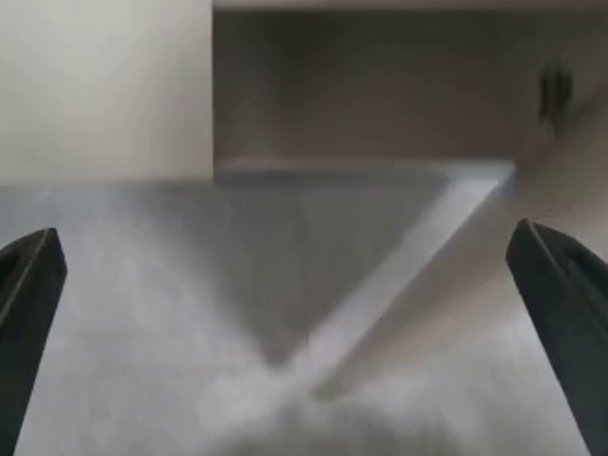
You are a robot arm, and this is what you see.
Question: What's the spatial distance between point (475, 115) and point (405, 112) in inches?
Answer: 3.4

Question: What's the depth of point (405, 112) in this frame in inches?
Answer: 29.4

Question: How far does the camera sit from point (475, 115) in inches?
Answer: 29.8

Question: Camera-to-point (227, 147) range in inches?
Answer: 27.3

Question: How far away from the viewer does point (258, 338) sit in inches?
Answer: 30.2

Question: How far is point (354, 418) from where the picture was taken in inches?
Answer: 29.6

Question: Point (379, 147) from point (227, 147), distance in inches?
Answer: 7.1

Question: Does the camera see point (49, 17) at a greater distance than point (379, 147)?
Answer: no

